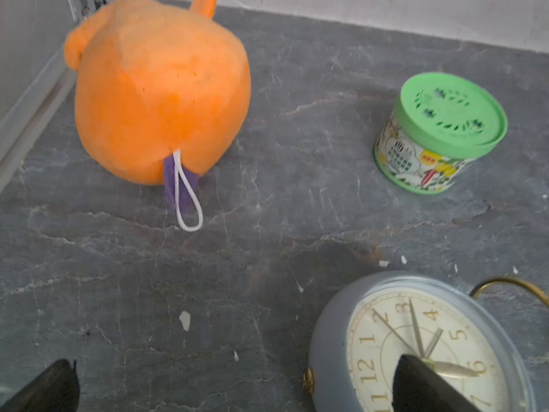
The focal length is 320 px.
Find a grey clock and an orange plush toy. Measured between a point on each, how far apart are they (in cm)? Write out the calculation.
Grey clock: pixel (386, 355), depth: about 13.6 cm
Orange plush toy: pixel (159, 87), depth: about 16.6 cm
Difference across the image: about 15.4 cm
Depth difference = 16.6 - 13.6 = 3.0 cm
Distance = sqrt(difference across the image^2 + depth difference^2) = sqrt(15.4^2 + 3.0^2) = 15.7 cm
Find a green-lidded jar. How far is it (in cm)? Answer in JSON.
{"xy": [443, 132], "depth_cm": 20.0}
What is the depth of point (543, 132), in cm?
28.0
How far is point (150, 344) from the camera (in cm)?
17.6
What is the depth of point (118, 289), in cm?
19.1
